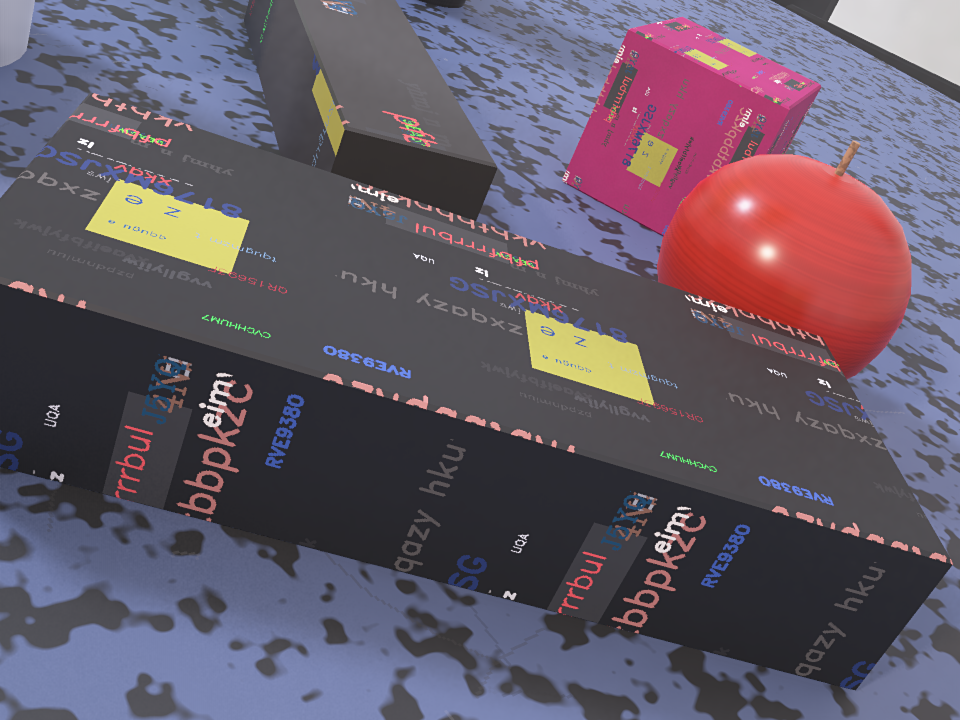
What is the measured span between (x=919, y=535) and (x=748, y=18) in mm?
829

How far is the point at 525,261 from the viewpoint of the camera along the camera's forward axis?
0.862 ft

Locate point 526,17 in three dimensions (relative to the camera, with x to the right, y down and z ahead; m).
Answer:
(0.027, -0.201, 0.656)

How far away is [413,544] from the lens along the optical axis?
0.212 m

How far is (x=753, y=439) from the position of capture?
23.0 centimetres

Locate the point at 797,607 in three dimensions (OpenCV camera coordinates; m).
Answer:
(0.063, 0.049, 0.223)

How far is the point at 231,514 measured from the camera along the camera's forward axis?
8.14 inches

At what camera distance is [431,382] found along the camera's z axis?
0.664ft

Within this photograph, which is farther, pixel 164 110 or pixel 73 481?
pixel 164 110

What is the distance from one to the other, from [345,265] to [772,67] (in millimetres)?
278

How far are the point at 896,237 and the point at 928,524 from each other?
0.112 m

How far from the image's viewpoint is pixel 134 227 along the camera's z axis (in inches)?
8.26

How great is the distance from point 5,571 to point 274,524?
0.047 metres

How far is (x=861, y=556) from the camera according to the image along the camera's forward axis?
0.711ft

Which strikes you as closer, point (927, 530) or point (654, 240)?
point (927, 530)

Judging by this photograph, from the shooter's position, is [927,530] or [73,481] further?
[927,530]

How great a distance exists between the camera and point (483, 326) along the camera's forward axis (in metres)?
0.228

